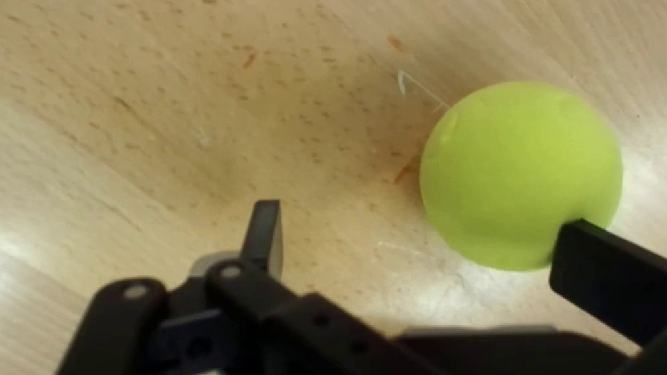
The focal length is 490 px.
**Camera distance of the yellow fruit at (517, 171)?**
~14.3 centimetres

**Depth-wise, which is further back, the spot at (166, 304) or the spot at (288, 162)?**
the spot at (288, 162)

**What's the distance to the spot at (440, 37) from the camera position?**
~17.7 centimetres

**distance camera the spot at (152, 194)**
~17.4 centimetres

